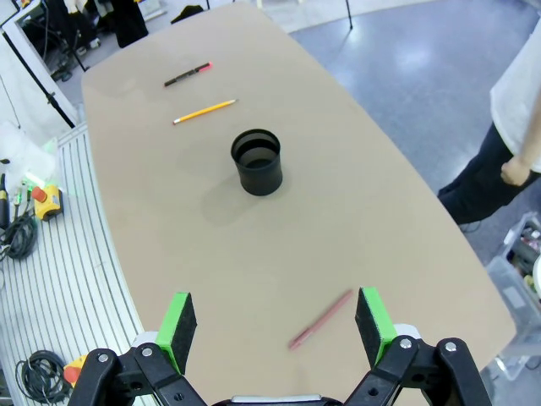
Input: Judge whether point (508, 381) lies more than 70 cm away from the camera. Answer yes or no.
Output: Yes.
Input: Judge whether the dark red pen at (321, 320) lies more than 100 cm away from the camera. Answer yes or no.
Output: No.
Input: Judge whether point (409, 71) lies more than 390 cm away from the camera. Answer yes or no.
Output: No.
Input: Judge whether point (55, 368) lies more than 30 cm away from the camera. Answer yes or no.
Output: Yes.
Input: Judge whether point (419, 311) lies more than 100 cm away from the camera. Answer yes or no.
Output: No.
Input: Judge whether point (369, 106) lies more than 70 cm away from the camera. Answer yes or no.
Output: Yes.
